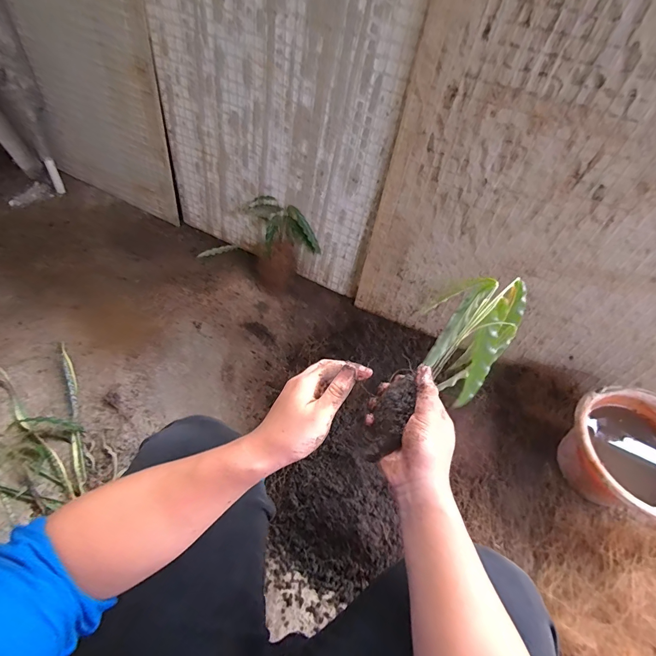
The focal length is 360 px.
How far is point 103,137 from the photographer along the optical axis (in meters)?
1.035

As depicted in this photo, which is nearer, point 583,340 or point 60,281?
point 583,340

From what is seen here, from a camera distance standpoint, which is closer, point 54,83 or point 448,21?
point 448,21

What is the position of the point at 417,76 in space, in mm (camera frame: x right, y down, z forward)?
(150, -423, 596)

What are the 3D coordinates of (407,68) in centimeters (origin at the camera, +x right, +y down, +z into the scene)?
(13.6, -44.0, 60.2)

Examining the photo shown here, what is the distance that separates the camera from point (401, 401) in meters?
0.349

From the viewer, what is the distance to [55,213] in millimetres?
1093

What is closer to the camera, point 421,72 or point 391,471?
point 391,471

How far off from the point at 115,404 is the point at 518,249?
942mm

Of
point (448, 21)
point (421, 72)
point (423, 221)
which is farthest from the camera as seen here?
point (423, 221)

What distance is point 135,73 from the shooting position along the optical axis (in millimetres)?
835

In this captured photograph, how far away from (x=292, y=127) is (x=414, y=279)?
43.5 cm

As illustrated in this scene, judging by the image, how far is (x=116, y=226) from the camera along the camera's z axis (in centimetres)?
106.1

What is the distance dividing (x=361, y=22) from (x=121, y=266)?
0.827 m

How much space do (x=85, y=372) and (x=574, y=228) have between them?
109.3 centimetres

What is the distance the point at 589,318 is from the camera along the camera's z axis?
74.3 cm

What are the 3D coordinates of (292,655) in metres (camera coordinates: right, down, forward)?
(-0.040, 0.370, 0.400)

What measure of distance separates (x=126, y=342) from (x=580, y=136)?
1.054 meters

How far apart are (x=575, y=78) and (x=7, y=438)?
4.040 feet

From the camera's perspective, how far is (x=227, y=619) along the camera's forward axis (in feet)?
1.148

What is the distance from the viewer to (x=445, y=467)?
0.322 m

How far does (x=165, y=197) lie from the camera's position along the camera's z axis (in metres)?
1.055

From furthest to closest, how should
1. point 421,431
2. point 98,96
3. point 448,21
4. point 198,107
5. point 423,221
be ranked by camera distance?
1. point 98,96
2. point 198,107
3. point 423,221
4. point 448,21
5. point 421,431
